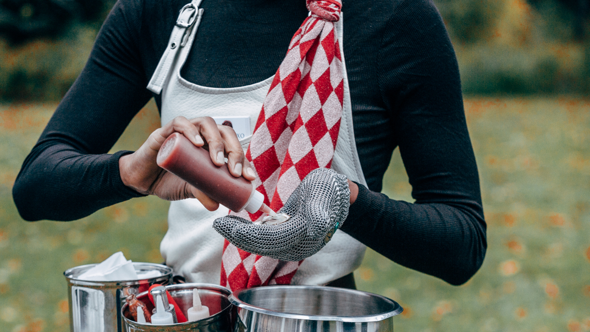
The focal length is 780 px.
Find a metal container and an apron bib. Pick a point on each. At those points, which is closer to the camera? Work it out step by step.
Metal container: pixel (103, 327), depth ≈ 106.3 cm
Apron bib: pixel (195, 219), depth ≈ 119.9 cm
Comparison: 106.3 < 119.9
Closer: metal container
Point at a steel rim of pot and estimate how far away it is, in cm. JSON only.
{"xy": [318, 317], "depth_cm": 88.0}
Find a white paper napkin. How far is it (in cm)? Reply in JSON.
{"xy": [115, 271], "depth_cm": 107.8}
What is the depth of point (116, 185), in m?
1.091
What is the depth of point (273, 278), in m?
1.123
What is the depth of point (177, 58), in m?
1.216
